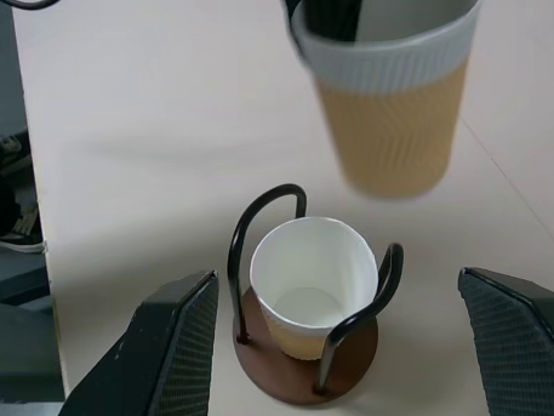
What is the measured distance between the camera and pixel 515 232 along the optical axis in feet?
1.311

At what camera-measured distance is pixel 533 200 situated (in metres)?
0.419

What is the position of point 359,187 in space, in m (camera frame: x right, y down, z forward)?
(0.040, -0.010, 0.233)

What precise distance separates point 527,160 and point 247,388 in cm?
32.9

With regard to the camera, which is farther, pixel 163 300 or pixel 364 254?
pixel 364 254

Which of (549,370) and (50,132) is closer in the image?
(549,370)

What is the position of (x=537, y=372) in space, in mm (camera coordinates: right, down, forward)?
(40, 25, 70)

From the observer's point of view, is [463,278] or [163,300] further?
[463,278]

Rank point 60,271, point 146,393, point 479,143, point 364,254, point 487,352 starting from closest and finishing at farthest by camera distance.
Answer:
point 146,393
point 487,352
point 364,254
point 60,271
point 479,143

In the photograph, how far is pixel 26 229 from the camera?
1.208 meters

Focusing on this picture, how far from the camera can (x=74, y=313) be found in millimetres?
367

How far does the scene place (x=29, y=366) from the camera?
49.1cm

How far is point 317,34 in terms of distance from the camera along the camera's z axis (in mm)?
202

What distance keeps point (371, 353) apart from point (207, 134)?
0.254 meters

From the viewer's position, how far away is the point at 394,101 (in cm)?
18.2

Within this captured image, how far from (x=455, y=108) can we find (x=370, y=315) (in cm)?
10.6

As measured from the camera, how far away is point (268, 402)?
324mm

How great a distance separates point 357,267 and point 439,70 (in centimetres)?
14.9

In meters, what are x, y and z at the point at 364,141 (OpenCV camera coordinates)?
(0.037, -0.028, 0.203)

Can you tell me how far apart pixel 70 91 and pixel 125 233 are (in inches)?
7.63

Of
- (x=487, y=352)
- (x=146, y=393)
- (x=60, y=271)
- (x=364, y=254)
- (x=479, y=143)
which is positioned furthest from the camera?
(x=479, y=143)

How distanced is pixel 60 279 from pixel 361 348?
0.799 ft

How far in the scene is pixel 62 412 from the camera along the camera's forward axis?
2.39 inches
